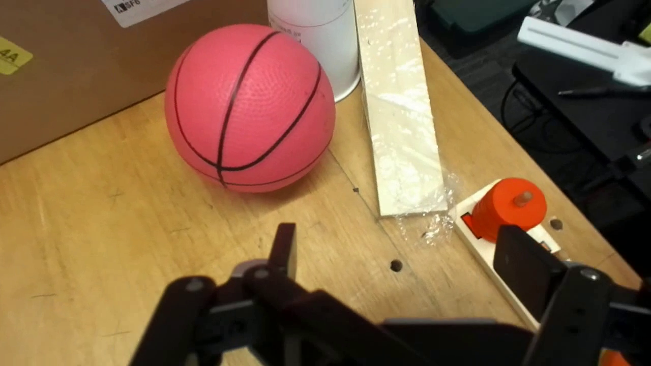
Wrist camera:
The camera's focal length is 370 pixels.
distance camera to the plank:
0.313 meters
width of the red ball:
0.111 meters
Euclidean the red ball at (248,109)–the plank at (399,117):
0.142 meters
